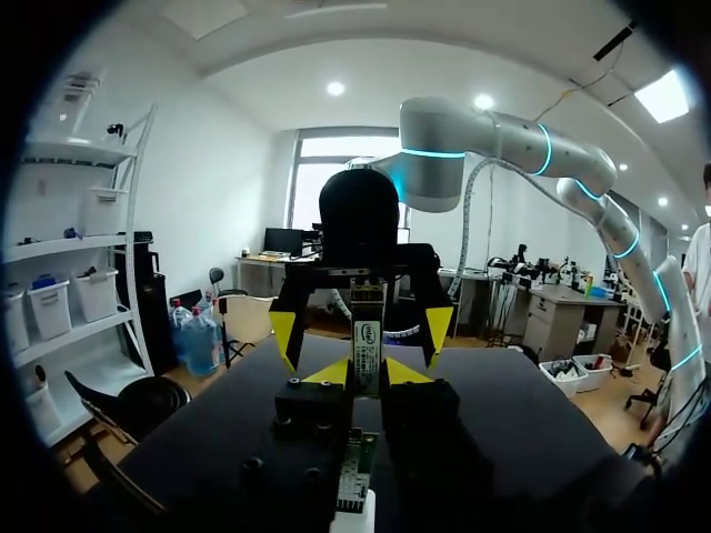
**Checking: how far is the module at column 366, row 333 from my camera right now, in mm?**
105 mm

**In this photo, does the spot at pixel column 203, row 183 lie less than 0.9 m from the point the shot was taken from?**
no

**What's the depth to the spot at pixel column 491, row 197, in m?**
2.58 m

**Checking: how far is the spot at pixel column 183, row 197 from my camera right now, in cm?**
160 cm

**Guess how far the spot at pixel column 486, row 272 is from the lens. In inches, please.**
97 in

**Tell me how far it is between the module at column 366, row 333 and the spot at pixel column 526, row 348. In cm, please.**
214 cm

